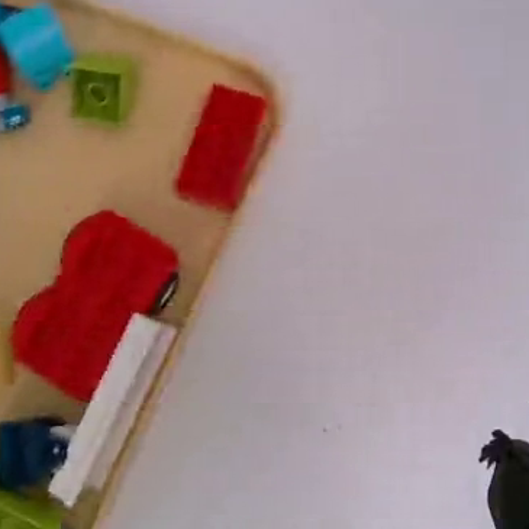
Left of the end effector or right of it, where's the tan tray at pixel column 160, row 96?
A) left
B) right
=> A)
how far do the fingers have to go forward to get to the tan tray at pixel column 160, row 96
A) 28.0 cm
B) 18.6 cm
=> A)
